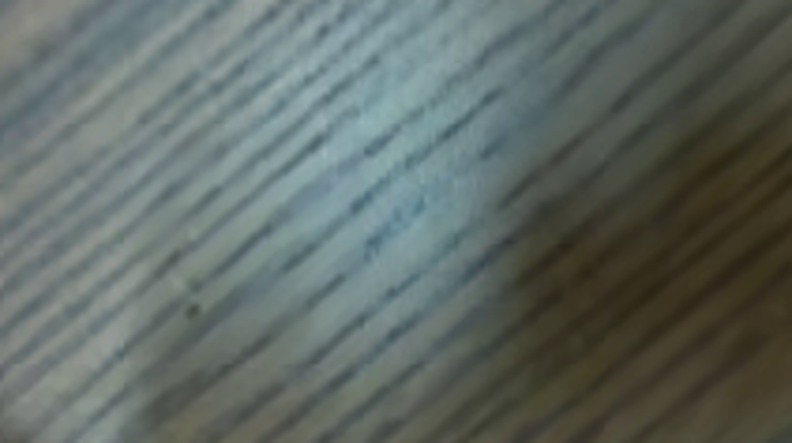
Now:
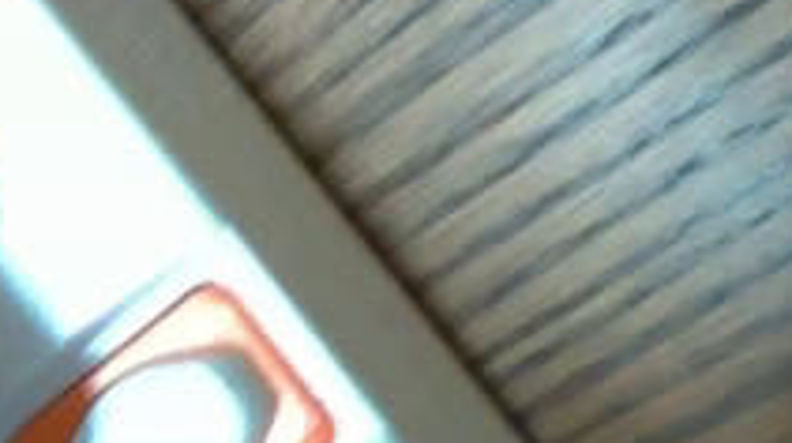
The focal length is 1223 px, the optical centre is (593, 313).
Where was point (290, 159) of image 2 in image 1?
out of view
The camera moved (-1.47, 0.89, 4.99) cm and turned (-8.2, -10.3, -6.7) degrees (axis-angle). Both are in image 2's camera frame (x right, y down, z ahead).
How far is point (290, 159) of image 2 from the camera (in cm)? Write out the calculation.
Match in image 1: out of view, so can't triangulate
Estimated depth ~ 10.1 cm
